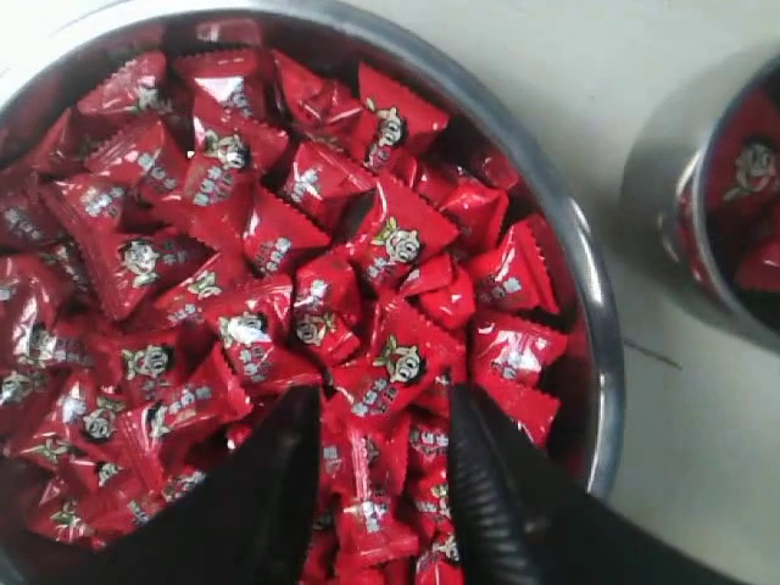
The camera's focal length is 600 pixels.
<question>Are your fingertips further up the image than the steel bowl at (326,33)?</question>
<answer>no</answer>
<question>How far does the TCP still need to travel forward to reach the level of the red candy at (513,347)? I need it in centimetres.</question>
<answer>6.2cm</answer>
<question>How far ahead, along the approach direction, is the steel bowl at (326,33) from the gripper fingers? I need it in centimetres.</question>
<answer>7.7cm</answer>
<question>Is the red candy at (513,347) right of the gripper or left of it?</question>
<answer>right</answer>
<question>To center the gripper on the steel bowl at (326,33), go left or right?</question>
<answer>left</answer>
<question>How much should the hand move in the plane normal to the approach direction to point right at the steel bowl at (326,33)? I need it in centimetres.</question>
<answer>left by 1.6cm, up by 7.4cm</answer>
